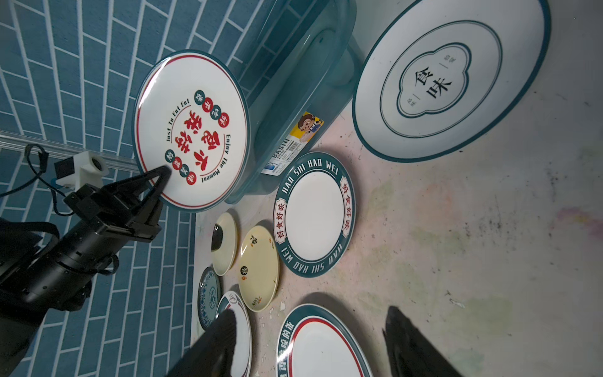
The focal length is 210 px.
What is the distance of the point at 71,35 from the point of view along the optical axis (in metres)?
0.417

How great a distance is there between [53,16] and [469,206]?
27.97 inches

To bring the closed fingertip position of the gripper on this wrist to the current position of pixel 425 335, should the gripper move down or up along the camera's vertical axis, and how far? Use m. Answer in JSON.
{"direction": "down", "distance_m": 0.079}

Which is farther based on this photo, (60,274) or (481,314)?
(60,274)

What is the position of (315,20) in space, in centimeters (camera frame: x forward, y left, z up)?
(42.6, -2.4, 32.6)

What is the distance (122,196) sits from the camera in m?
0.277

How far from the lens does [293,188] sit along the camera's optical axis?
1.286ft

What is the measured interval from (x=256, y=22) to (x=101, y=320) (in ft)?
2.787

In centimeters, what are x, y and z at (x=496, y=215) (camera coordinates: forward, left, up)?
(18.5, -16.9, -1.7)

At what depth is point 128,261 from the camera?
69.3 centimetres

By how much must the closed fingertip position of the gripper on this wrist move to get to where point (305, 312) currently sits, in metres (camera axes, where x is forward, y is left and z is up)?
(0.223, -0.002, -0.113)

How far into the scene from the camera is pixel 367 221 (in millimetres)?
279

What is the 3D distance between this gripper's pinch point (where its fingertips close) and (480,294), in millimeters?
181

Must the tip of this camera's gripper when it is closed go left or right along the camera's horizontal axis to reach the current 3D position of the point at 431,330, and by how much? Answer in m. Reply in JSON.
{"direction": "right", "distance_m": 0.125}

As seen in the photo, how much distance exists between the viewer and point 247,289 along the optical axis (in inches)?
17.81

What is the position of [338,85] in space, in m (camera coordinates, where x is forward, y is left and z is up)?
(0.293, -0.048, 0.141)

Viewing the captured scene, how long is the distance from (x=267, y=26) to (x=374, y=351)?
567mm

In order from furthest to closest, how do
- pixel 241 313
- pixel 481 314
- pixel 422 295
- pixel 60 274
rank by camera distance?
pixel 241 313, pixel 60 274, pixel 422 295, pixel 481 314

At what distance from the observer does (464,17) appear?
0.224 meters

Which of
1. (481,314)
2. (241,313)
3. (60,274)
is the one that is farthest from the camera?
(241,313)

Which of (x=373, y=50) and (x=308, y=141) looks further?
(x=308, y=141)

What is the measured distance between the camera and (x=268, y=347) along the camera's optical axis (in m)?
0.393

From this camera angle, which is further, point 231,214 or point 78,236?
point 231,214

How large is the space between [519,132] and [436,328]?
0.181 metres

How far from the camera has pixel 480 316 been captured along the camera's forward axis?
0.600 feet

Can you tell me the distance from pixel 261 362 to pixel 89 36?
68.4 cm

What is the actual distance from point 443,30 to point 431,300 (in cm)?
27.4
